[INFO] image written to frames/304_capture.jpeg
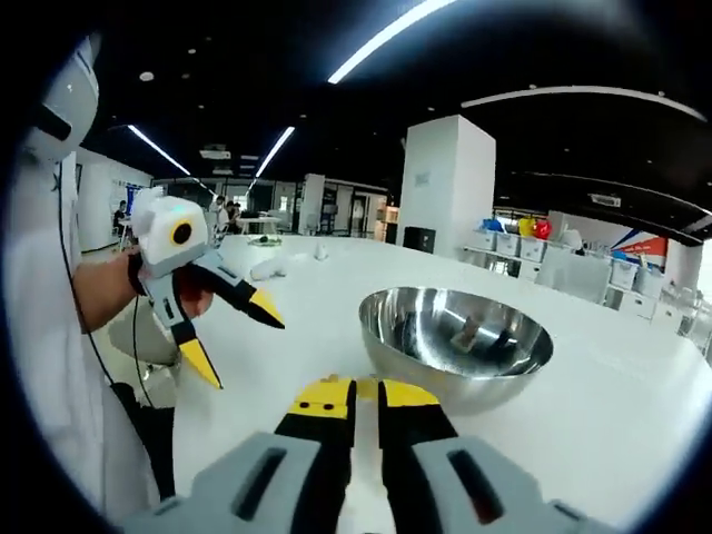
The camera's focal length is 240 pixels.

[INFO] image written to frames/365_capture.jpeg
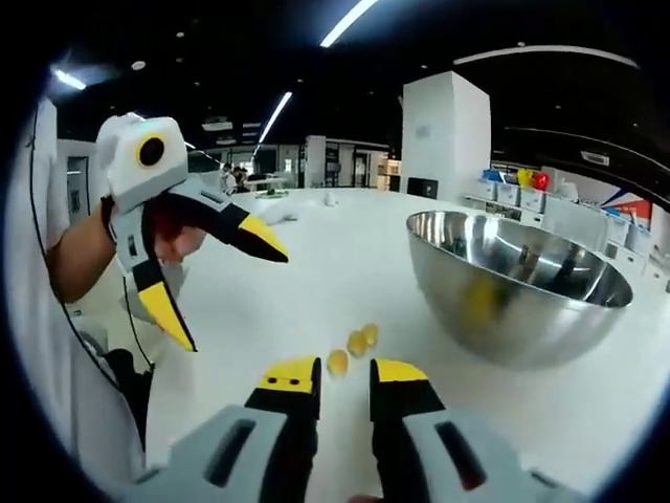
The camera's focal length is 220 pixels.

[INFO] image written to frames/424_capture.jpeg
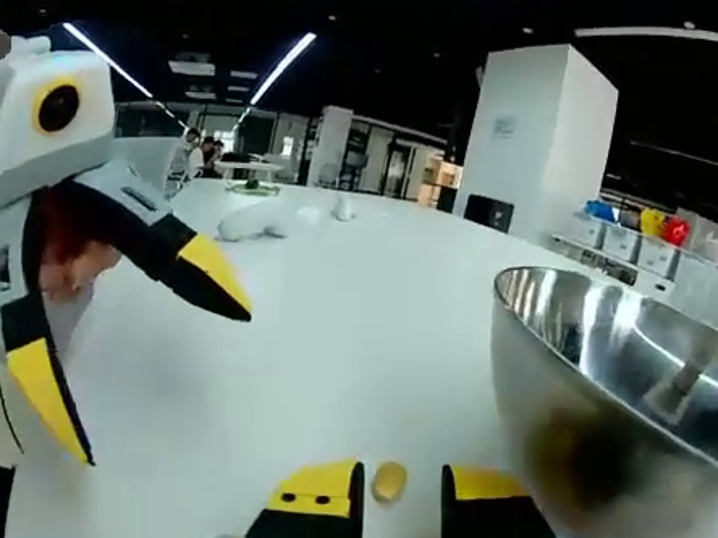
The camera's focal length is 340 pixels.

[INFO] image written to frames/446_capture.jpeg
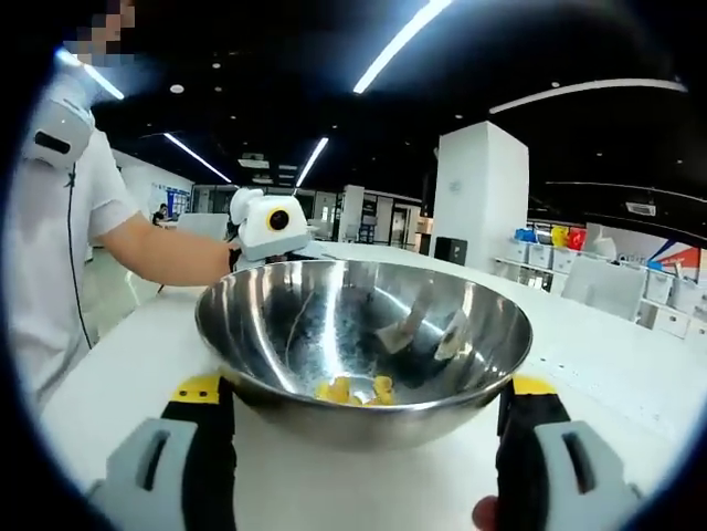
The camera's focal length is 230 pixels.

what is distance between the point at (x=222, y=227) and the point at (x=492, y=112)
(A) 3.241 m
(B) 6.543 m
A

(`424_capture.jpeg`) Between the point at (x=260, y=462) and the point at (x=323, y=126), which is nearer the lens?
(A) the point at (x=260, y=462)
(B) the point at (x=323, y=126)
A

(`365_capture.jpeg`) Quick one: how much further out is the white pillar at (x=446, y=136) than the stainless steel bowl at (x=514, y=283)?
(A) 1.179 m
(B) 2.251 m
B

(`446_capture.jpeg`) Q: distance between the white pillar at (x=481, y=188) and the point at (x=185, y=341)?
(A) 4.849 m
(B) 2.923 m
B

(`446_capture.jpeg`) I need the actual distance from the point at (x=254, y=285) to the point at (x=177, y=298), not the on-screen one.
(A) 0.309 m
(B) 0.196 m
A

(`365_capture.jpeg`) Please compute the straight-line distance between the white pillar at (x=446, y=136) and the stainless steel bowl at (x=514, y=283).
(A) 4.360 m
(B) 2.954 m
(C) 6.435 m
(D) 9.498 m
B

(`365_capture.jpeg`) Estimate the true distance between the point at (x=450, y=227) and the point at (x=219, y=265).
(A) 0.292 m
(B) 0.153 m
A

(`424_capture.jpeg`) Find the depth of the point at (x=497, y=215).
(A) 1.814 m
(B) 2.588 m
B

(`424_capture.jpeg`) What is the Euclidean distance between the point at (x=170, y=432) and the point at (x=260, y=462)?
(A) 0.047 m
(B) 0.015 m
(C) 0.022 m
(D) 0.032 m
A

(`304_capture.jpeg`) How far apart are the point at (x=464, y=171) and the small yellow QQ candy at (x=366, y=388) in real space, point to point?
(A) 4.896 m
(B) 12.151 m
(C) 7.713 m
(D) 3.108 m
D

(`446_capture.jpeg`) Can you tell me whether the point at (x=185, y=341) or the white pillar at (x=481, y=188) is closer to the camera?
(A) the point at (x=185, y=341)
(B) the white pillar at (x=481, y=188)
A

